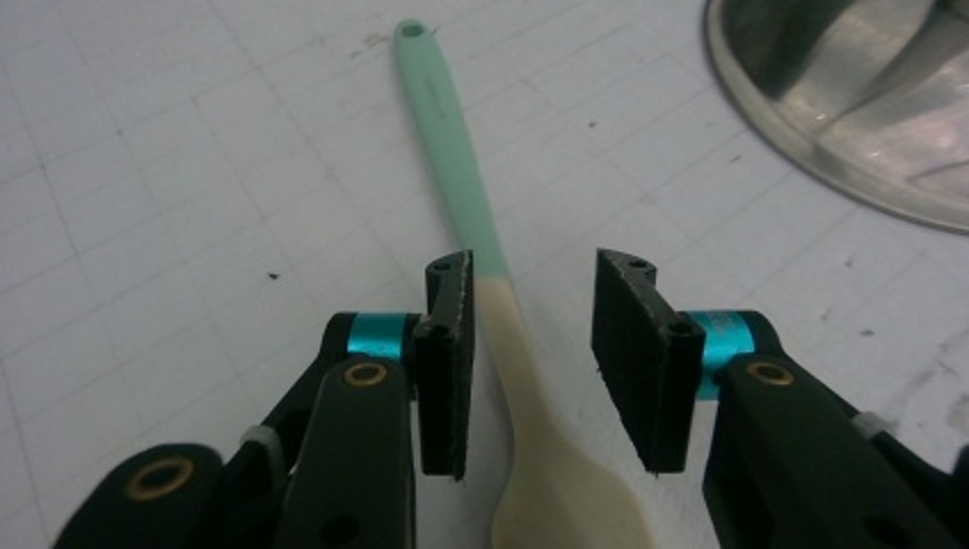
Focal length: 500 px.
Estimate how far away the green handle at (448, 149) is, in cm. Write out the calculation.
True size ≈ 1.3 cm
Opposite edges: (428, 156), (470, 143)
Apparent size = √((470 − 428)² + (156 − 143)²) = 44 px
Depth = focal length × true size / apparent size = 500 × 1.3 / 44 = 14.8 cm
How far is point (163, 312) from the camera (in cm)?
12.9
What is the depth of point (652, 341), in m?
0.071
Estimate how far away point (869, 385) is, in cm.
11.9
